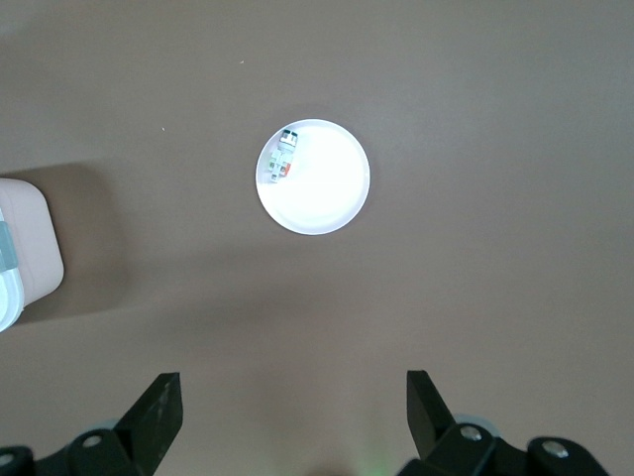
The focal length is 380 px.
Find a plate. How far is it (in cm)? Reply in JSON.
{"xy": [322, 193], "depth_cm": 63.2}
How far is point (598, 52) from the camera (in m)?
0.601
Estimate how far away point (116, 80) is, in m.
0.612
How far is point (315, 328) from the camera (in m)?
0.674
